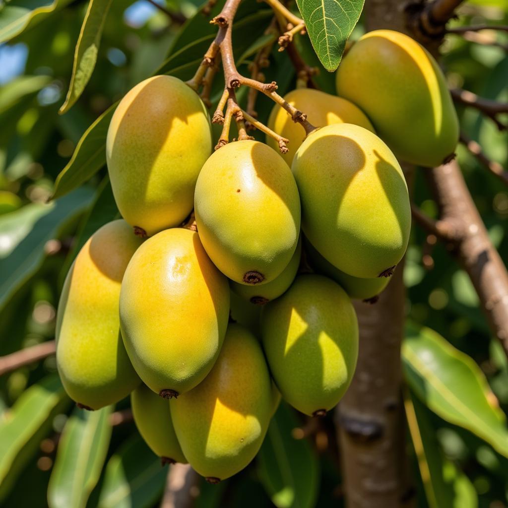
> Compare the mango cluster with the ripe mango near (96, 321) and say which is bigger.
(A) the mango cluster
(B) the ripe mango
(A) the mango cluster
